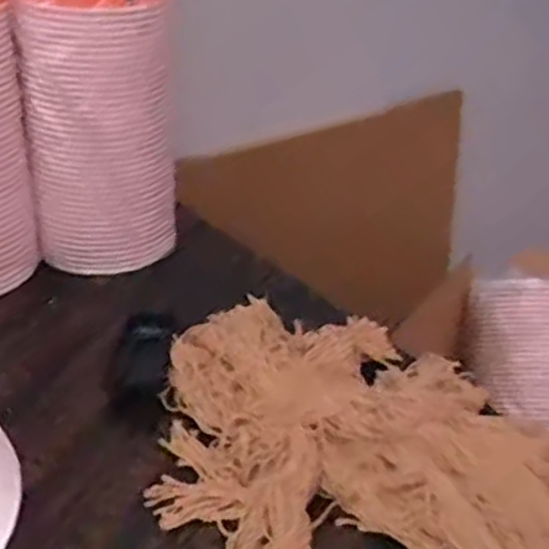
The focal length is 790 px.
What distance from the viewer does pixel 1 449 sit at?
50.9cm

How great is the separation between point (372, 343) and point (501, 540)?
9.34 inches

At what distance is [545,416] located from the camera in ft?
3.848

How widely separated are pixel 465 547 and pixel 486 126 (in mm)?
683

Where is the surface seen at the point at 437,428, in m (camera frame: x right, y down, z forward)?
(0.125, 0.117, 0.631)

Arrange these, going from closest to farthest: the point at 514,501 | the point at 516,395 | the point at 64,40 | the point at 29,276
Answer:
the point at 514,501 < the point at 64,40 < the point at 29,276 < the point at 516,395

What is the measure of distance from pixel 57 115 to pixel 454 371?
1.542 feet

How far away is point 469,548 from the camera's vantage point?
556 millimetres

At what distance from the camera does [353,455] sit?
612 mm

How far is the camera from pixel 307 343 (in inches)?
28.99

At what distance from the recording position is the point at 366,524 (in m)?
0.594

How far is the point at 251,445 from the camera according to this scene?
0.620m

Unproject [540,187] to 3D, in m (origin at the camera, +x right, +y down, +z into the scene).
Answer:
(0.384, -0.127, 1.148)

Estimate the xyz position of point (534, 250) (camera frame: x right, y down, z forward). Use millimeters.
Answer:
(392, -39, 1211)

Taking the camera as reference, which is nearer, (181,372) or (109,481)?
(109,481)

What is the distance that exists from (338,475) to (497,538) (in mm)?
118

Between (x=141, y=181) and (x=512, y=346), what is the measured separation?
0.624 m

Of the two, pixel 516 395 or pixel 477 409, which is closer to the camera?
pixel 477 409

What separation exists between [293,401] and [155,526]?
0.454 feet

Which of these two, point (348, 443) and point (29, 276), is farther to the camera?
point (29, 276)

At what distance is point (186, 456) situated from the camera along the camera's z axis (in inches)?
25.42

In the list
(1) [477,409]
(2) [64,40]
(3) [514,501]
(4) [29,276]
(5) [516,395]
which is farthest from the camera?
(5) [516,395]

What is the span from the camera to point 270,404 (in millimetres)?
644
